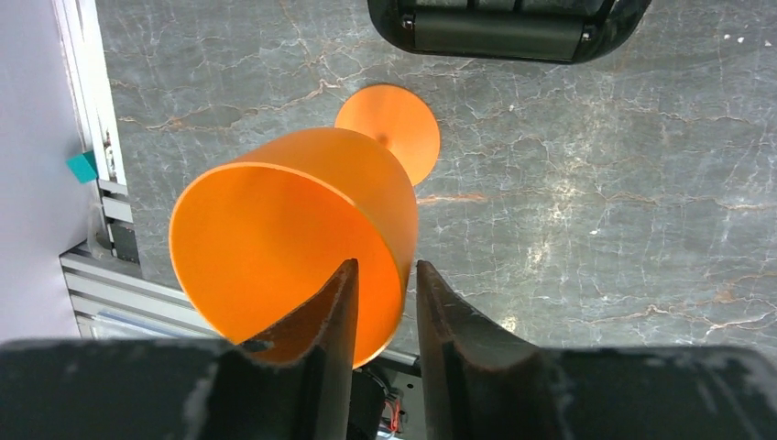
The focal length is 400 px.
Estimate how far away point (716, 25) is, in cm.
21.1
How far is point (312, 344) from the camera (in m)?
0.075
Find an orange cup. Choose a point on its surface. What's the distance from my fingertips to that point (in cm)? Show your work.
Where the fingertips would meet: pixel (389, 271), depth ≈ 14.9 cm
Orange cup: pixel (303, 206), depth ≈ 19.0 cm
Forward = object depth - fingertip depth = 19.0 - 14.9 = 4.1 cm
Right of the fingertips ≈ -4.2 cm
Down from the fingertips ≈ -2.6 cm
Distance = √(forward² + right² + down²) = √(4.1² + (-4.2)² + (-2.6)²) = 6.4 cm
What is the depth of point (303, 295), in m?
0.178
